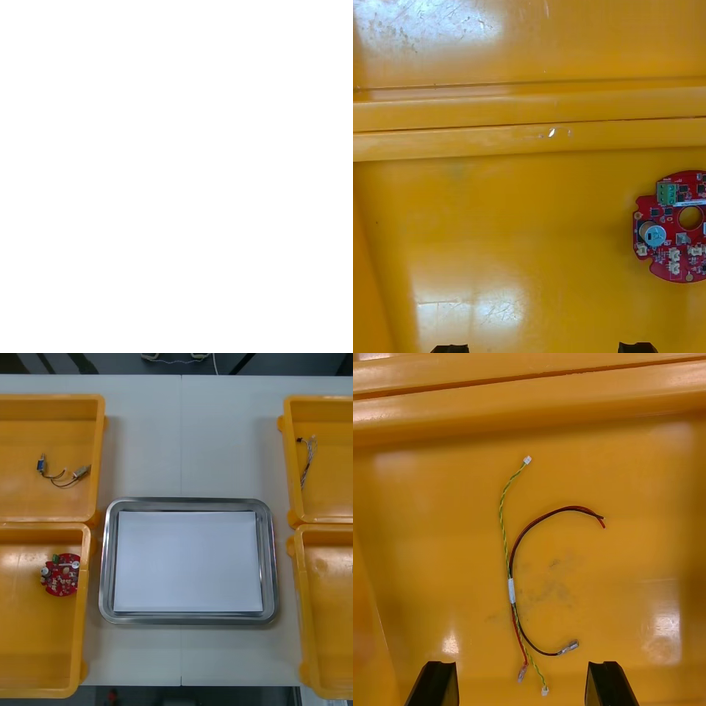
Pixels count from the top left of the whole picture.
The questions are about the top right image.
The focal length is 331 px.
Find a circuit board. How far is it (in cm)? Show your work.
Pixel: (689, 226)
Edges: (687, 170), (692, 282)
Apparent size = √((692 − 687)² + (282 − 170)²) = 112 px
Physical size ≈ 9.0 cm
Depth = focal length × physical size / apparent size = 331 × 9.0 / 112 = 26.6 cm
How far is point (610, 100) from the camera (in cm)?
16.9
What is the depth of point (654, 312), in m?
0.296
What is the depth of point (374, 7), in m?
0.204
